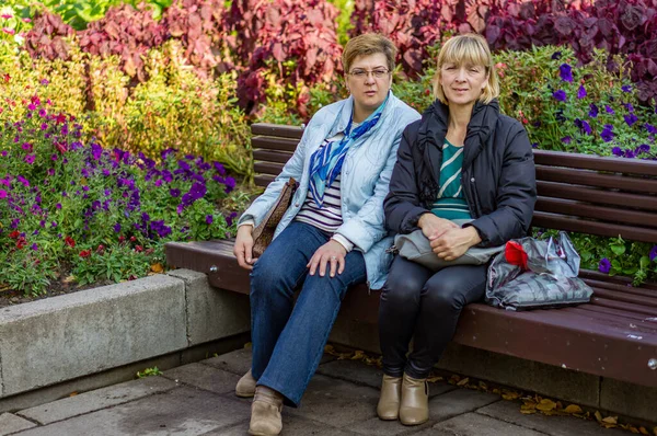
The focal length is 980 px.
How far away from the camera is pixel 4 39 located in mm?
6715

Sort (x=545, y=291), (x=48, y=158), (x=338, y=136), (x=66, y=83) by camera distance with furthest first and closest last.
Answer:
1. (x=66, y=83)
2. (x=48, y=158)
3. (x=338, y=136)
4. (x=545, y=291)

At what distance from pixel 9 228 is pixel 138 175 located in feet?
3.14

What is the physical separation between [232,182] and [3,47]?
205cm

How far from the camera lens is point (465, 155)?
3.76 m

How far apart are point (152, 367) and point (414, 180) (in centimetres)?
154

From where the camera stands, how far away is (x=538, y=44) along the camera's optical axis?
554 cm

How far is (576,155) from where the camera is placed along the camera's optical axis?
156 inches

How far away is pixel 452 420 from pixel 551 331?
627 millimetres

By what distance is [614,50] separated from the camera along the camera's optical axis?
17.6ft

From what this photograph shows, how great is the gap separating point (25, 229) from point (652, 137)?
3.01m

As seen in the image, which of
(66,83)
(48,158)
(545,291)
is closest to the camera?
(545,291)

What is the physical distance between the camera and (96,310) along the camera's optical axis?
13.7 ft

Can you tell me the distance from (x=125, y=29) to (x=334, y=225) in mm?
3420

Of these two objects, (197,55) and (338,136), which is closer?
(338,136)

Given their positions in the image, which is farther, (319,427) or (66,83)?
(66,83)

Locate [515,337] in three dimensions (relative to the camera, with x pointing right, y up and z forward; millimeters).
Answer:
(675, -433, 3531)

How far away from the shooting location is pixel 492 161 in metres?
3.75

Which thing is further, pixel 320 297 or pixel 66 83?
pixel 66 83

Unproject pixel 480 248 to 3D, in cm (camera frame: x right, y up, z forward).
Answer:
(57, -11, 368)

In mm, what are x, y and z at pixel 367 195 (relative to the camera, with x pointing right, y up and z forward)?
(161, 93, 4039)

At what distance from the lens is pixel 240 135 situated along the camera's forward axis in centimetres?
660

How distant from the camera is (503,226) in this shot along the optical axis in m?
3.64
